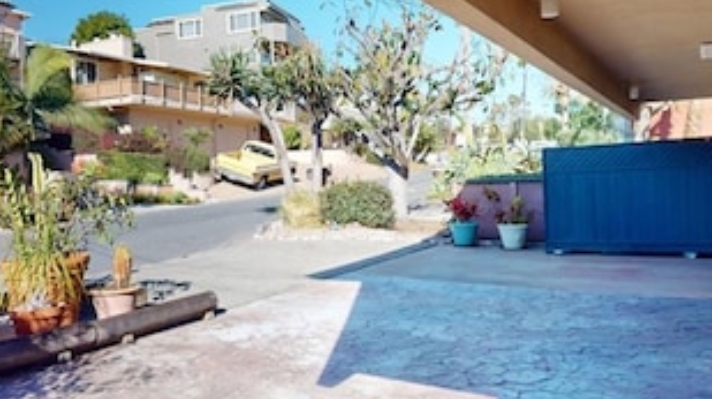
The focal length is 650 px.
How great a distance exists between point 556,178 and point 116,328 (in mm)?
8366

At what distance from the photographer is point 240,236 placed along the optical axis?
14.1 metres

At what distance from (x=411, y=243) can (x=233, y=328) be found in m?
7.11

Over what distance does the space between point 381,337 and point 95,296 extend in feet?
9.01

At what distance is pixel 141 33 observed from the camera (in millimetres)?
38327

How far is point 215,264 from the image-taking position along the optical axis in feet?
33.9

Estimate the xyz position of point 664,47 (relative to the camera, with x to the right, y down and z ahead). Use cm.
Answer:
(269, -137, 632)

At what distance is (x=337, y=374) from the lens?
476 centimetres

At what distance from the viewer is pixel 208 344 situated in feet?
18.0

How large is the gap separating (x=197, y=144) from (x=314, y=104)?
11.6 m

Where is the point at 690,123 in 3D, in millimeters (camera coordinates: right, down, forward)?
(7139, -1675, 15577)

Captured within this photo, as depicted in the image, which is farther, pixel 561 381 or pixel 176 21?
pixel 176 21

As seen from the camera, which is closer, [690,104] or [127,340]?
[127,340]

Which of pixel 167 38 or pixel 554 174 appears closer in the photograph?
pixel 554 174

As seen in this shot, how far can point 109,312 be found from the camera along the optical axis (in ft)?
19.3

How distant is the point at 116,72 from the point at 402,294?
23462 mm

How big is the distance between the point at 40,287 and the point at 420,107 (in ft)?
33.2

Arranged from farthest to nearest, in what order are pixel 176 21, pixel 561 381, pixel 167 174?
1. pixel 176 21
2. pixel 167 174
3. pixel 561 381

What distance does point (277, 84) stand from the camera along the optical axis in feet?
53.1

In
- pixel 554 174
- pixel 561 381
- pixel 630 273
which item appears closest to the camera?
pixel 561 381

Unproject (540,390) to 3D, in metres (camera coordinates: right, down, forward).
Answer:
(1.17, 1.26, 4.53)

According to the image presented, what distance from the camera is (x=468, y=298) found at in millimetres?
7718

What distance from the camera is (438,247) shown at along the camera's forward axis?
1237cm
